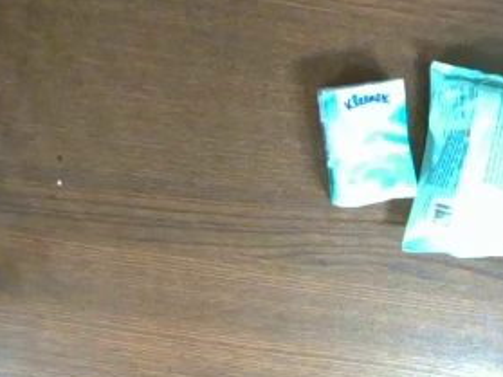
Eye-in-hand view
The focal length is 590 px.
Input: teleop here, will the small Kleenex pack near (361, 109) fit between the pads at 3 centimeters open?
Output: nope
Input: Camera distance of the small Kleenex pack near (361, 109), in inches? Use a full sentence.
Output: The camera sees the small Kleenex pack near (361, 109) at a depth of 14.2 inches.
